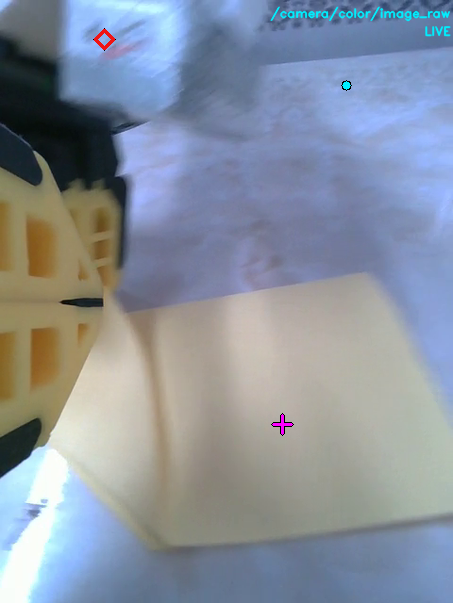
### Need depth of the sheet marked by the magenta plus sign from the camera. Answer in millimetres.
About 122 mm

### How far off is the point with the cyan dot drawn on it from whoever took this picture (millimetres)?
About 430 mm

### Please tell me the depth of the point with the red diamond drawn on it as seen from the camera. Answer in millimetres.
About 95 mm

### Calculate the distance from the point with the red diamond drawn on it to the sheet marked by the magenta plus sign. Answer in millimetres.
About 123 mm

